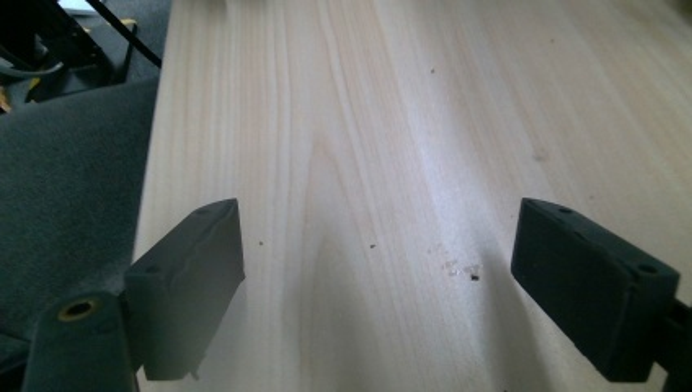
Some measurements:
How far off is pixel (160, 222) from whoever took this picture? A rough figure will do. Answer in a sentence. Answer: From the viewpoint of this photo, pixel (160, 222) is 0.13 meters away.
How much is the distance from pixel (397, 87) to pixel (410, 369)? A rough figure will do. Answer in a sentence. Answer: The real-world distance between pixel (397, 87) and pixel (410, 369) is approximately 0.11 meters.
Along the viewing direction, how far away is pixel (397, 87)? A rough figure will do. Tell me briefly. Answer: The range from the camera to pixel (397, 87) is 0.15 meters.
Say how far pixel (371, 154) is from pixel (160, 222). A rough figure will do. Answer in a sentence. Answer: Pixel (160, 222) lies at a distance from pixel (371, 154) of about 0.08 meters.
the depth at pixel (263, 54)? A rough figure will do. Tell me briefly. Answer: The scene depth at pixel (263, 54) is 0.17 meters.
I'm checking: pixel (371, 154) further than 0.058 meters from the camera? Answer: yes
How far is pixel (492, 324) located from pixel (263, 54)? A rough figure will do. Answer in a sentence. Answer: The real-world distance between pixel (492, 324) and pixel (263, 54) is approximately 0.15 meters.
